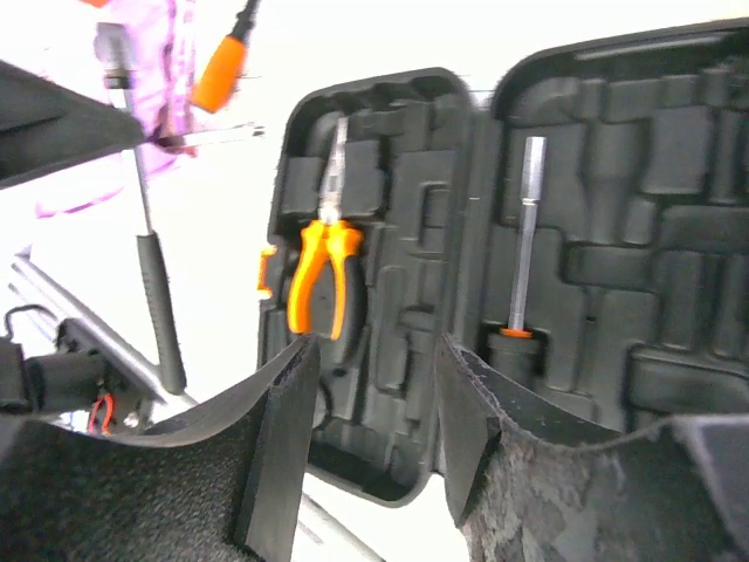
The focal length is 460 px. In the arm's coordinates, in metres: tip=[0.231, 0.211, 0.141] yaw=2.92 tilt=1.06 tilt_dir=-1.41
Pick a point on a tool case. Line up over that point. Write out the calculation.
Tool case: pixel (638, 309)
Going straight down, the gripper lands at: (493, 333)
Error right in the image ~ 0.066 m
Error up in the image ~ 0.011 m
Image right, in the arm's axes = (cos(yaw), sin(yaw)) = (cos(2.92), sin(2.92)) = (-0.976, 0.220)
Image up, in the arm's axes = (-sin(yaw), cos(yaw)) = (-0.220, -0.976)
Move = error right * image right + error up * image up = 0.066 * (-0.976, 0.220) + 0.011 * (-0.220, -0.976) = (-0.067, 0.004) m
Goal = tip + move = (0.231, 0.211) + (-0.067, 0.004) = (0.164, 0.215) m
Distance to move = sqrt((-0.067)**2 + 0.004**2) = 0.067 m
Lined up before moving (within 0.02 m)? 0.067 >= 0.02, so no
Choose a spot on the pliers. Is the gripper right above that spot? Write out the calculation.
Pliers: pixel (331, 240)
Going straight down, the gripper lands at: (493, 333)
Error right in the image ~ -0.107 m
Error up in the image ~ 0.059 m
Image right, in the arm's axes = (cos(yaw), sin(yaw)) = (cos(2.92), sin(2.92)) = (-0.976, 0.220)
Image up, in the arm's axes = (-sin(yaw), cos(yaw)) = (-0.220, -0.976)
Move = error right * image right + error up * image up = -0.107 * (-0.976, 0.220) + 0.059 * (-0.220, -0.976) = (0.091, -0.081) m
Goal = tip + move = (0.231, 0.211) + (0.091, -0.081) = (0.322, 0.130) m
Distance to move = sqrt(0.091**2 + (-0.081)**2) = 0.122 m
Lined up (within 0.02 m)? 0.122 >= 0.02, so no
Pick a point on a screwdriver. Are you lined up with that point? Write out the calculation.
Screwdriver: pixel (212, 93)
Going straight down, the gripper lands at: (493, 333)
Error right in the image ~ -0.242 m
Error up in the image ~ 0.201 m
Image right, in the arm's axes = (cos(yaw), sin(yaw)) = (cos(2.92), sin(2.92)) = (-0.976, 0.220)
Image up, in the arm's axes = (-sin(yaw), cos(yaw)) = (-0.220, -0.976)
Move = error right * image right + error up * image up = -0.242 * (-0.976, 0.220) + 0.201 * (-0.220, -0.976) = (0.192, -0.249) m
Goal = tip + move = (0.231, 0.211) + (0.192, -0.249) = (0.423, -0.038) m
Distance to move = sqrt(0.192**2 + (-0.249)**2) = 0.314 m
Lined up (within 0.02 m)? 0.314 >= 0.02, so no
